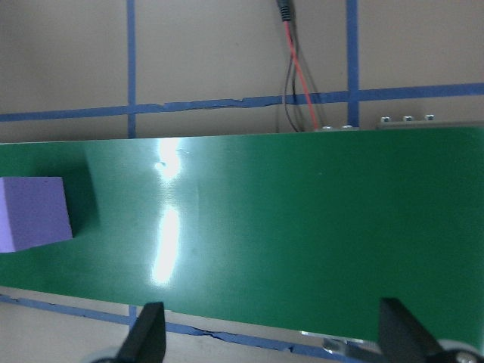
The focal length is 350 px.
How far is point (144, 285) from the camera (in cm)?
30.5
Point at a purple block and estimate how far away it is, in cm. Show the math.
Location: (34, 217)
Edges: (36, 177), (36, 246)
Span in pixels = 246 - 177 = 69 px
Physical span ≈ 5.9 cm
Depth = focal length × physical span / span in pixels = 350 × 5.9 / 69 = 29.9 cm
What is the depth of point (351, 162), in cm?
25.1
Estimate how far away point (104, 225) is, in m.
0.32
